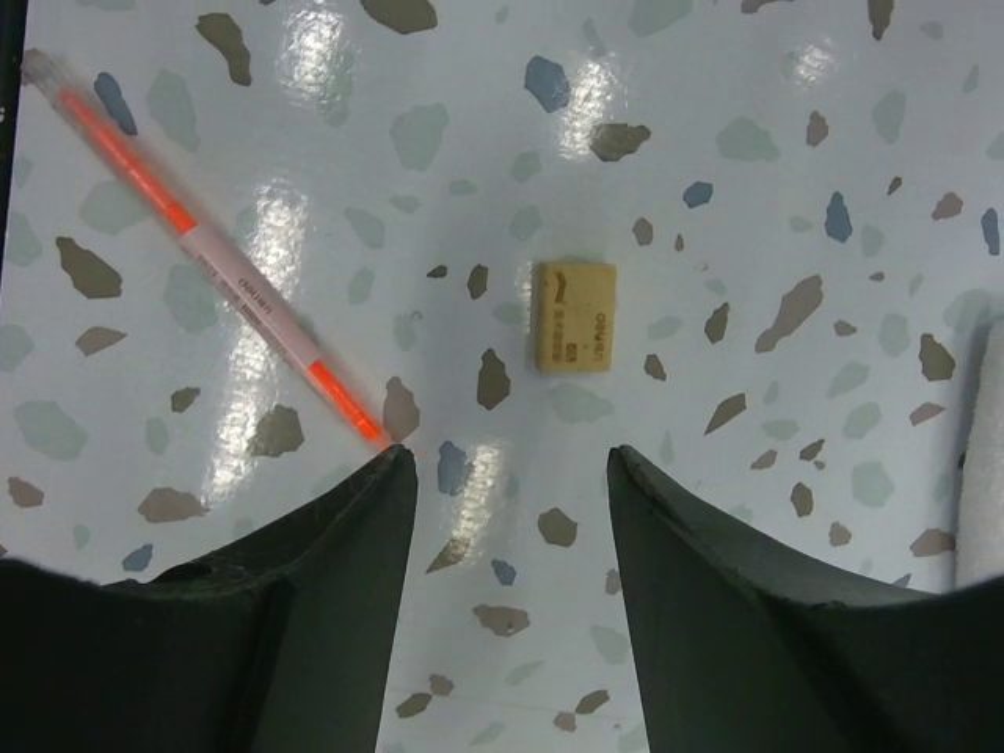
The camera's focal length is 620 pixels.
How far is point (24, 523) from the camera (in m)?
0.188
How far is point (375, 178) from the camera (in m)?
0.178
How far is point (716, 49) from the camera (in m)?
0.182
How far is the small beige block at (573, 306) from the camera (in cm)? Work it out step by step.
Physical size: about 3.3 cm
Endpoints: (573, 262), (573, 372)
Size in pixels = 372 - 262 = 110 px
Depth = focal length * physical size / size in pixels = 620 * 3.3 / 110 = 18.6 cm
